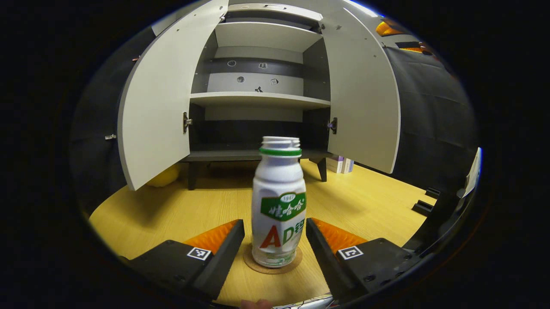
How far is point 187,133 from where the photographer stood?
349 millimetres

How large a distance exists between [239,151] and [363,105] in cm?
41.8

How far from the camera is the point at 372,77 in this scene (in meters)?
0.230

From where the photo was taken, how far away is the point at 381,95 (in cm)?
22.2

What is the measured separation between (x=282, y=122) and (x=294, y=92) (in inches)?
8.83

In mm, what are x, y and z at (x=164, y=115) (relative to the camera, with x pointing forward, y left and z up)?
(210, 232, 98)

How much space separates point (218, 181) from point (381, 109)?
1.971ft

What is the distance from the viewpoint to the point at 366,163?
0.299 m

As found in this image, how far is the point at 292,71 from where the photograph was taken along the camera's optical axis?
2.110 feet

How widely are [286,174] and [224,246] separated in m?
0.088

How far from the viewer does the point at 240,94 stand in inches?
13.64

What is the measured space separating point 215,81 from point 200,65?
0.647 ft

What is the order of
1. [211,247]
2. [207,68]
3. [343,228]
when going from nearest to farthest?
[211,247] < [343,228] < [207,68]

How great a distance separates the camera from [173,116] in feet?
0.817

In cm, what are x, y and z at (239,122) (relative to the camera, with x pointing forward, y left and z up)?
(61.2, 16.2, 18.3)

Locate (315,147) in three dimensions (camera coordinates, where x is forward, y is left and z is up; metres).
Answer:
(0.540, -0.167, 0.042)

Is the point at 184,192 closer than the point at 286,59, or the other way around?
the point at 184,192

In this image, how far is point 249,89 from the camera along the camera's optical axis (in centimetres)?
62.3

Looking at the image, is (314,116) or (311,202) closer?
(311,202)

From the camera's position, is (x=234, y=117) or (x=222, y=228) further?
(x=234, y=117)

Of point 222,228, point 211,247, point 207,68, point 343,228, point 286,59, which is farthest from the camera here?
point 286,59

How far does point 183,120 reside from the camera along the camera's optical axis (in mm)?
309

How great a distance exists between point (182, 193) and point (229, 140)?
347 millimetres
